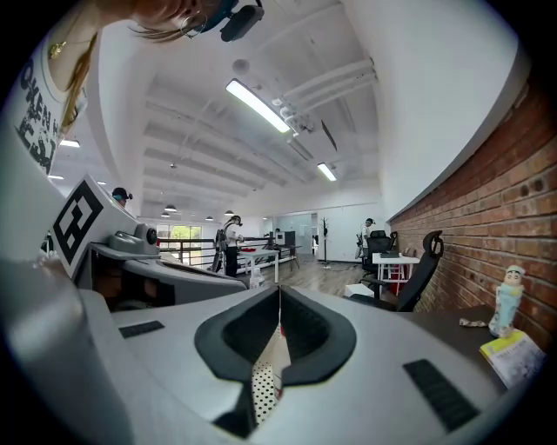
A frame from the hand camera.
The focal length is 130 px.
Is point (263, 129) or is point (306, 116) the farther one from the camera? Point (263, 129).
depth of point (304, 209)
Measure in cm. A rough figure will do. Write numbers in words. Five hundred fifty-one centimetres.
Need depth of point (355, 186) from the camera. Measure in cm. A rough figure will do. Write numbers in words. Four hundred thirty-seven centimetres.
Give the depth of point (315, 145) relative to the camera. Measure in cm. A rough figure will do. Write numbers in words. Two hundred thirty centimetres.
